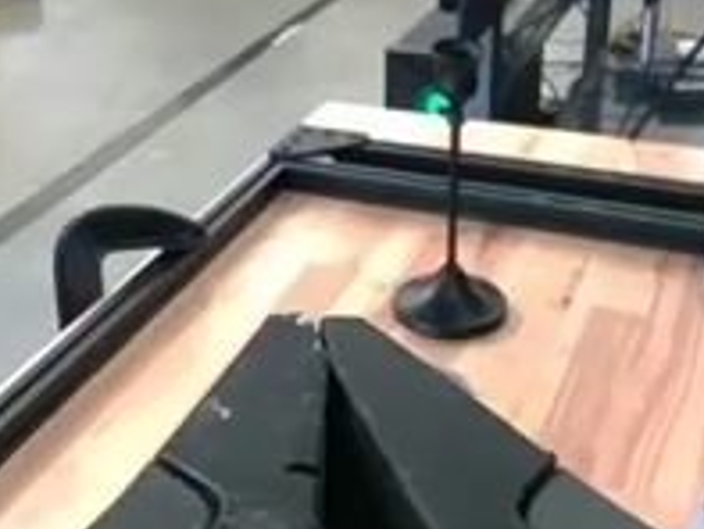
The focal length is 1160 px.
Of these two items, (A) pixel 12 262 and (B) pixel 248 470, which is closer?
(B) pixel 248 470

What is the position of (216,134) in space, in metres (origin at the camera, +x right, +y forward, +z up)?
(-0.410, 3.421, 0.390)

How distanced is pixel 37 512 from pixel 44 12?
4217 mm

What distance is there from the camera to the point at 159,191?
3063 mm

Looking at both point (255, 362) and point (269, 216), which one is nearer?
point (255, 362)

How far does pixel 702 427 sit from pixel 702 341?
8.8 cm

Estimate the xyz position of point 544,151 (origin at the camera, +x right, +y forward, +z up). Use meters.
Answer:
(0.152, 0.952, 0.092)

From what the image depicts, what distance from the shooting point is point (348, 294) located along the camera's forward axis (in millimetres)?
752

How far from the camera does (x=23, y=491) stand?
0.574 m

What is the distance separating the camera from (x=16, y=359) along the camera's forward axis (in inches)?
91.51

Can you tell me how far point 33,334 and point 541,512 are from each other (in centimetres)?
244.4

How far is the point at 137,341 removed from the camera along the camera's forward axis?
701 millimetres

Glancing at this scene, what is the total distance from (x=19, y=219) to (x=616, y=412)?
2.487 metres

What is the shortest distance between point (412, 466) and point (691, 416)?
590 mm

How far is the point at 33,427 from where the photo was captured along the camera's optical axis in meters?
0.617

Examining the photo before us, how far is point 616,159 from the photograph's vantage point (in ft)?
3.083

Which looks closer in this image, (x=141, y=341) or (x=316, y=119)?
(x=141, y=341)

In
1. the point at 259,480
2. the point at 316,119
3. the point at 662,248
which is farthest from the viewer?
the point at 316,119

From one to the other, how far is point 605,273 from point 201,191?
2359mm

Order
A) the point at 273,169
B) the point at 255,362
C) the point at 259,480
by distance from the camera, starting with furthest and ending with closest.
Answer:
the point at 273,169
the point at 255,362
the point at 259,480

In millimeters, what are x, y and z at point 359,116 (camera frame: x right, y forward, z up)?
(4, 1045, 134)

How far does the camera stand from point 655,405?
649 millimetres

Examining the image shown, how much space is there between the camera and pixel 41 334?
2412 millimetres
